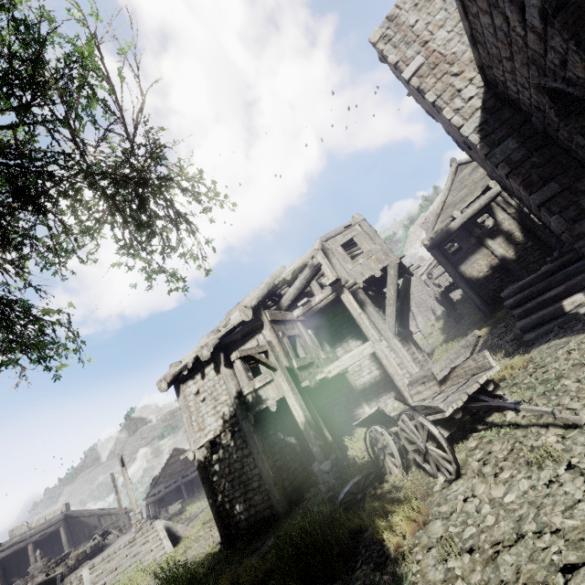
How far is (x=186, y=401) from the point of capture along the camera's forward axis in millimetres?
11633

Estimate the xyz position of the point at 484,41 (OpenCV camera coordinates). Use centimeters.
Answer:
(411, -535, 624)

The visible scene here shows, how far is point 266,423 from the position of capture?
35.1ft

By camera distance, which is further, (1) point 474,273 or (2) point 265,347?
(1) point 474,273

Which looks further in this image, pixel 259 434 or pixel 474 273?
pixel 474 273

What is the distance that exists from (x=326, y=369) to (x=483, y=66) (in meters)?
10.4

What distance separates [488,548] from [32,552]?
39.5 m

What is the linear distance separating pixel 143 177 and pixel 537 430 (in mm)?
6219

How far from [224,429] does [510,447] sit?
872 cm

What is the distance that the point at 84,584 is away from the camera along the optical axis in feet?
48.4

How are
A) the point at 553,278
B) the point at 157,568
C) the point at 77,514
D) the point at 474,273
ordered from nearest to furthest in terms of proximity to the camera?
the point at 553,278 < the point at 157,568 < the point at 474,273 < the point at 77,514

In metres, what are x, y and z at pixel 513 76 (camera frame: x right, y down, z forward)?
(4.86, -4.76, 6.44)

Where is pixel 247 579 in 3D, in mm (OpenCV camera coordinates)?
(-906, 5740, 5859)

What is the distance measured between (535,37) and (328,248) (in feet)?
34.0

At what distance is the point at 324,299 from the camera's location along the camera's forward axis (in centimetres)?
1209

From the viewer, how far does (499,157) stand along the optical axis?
834 cm

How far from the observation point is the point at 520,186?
8141 mm

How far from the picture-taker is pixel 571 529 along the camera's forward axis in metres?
2.69

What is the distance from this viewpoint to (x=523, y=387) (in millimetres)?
5938

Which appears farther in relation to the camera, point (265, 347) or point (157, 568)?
point (157, 568)

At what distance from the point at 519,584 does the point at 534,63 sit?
7588 mm

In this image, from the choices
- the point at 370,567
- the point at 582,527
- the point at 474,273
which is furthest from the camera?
the point at 474,273

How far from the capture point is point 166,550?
16375mm
